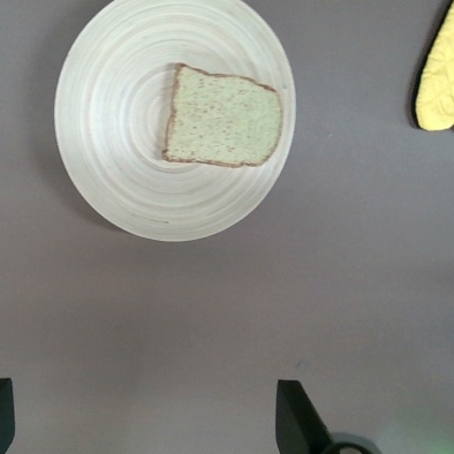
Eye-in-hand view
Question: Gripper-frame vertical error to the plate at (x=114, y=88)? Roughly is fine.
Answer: The up/down move of the end effector in its own frame that lines it up with the plate at (x=114, y=88) is 21 cm up.

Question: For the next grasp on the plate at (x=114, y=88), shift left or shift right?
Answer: From the hand's current position, the plate at (x=114, y=88) is to the left.

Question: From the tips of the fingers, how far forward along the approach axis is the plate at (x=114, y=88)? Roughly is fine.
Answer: In the pointing direction, the distance still to close between the jaws and the plate at (x=114, y=88) is 38 cm.

